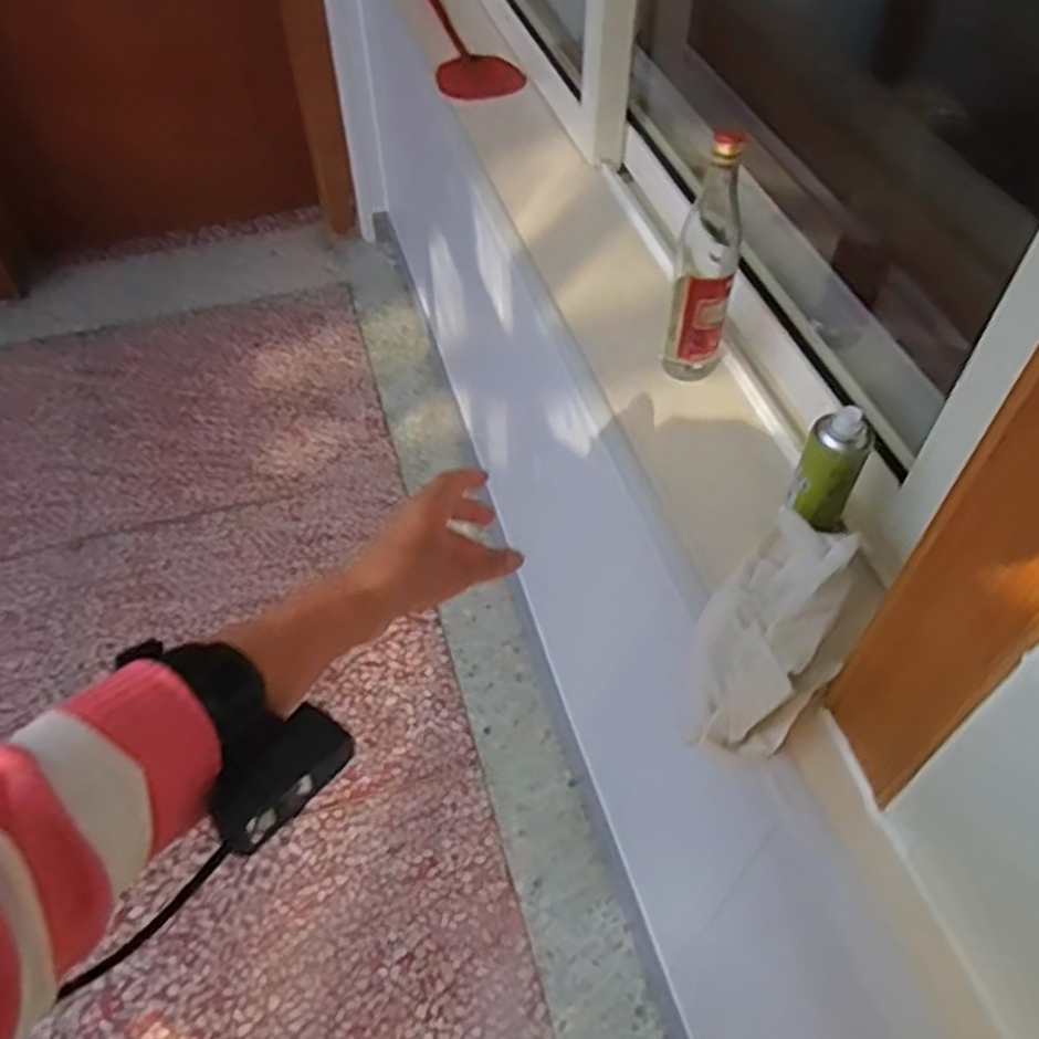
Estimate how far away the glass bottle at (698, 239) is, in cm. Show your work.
Endpoints: (725, 129), (689, 381)
Actual size ≈ 26.4 cm
Size in pixels = √((725 - 689)² + (381 - 129)²) = 255 px
Focal length ≈ 840 px
Depth = focal length · actual size / size in pixels = 840 · 26.4 / 255 = 87.0 cm
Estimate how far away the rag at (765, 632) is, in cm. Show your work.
Endpoints: (787, 506), (749, 754)
Actual size ≈ 21.0 cm
Size in pixels = √((787 - 749)² + (754 - 506)²) = 251 px
Depth = focal length · actual size / size in pixels = 840 · 21.0 / 251 = 70.3 cm
